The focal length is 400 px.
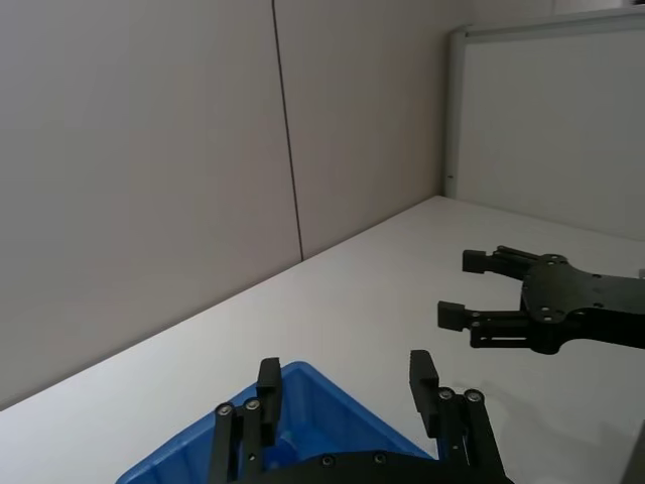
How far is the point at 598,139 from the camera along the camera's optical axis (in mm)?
681

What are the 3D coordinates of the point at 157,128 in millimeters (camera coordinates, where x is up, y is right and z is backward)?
(128, -199, -472)

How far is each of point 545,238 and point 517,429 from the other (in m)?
0.457

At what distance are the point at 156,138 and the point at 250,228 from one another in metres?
0.192

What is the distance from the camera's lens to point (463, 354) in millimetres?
457

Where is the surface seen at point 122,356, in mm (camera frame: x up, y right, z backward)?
(-148, -247, -483)

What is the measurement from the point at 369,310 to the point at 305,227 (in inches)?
8.25

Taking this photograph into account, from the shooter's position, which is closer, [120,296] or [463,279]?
[120,296]

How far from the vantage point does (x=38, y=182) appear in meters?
0.400

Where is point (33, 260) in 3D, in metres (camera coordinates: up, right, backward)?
(-0.026, -0.305, -0.413)

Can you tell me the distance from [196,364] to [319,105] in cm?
42.8

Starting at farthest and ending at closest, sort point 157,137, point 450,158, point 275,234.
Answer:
point 450,158, point 275,234, point 157,137

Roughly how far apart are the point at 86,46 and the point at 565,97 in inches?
28.88

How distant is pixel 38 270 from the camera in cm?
41.9

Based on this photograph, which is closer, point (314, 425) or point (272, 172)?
point (314, 425)

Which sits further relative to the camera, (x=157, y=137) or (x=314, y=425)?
(x=157, y=137)

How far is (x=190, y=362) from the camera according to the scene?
0.472 metres

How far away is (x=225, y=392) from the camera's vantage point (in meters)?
0.429

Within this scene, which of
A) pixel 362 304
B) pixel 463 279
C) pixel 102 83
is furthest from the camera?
pixel 463 279

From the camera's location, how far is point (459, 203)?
0.900m

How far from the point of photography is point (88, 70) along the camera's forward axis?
1.335 feet

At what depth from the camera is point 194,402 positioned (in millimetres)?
418

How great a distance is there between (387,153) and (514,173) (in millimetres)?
264
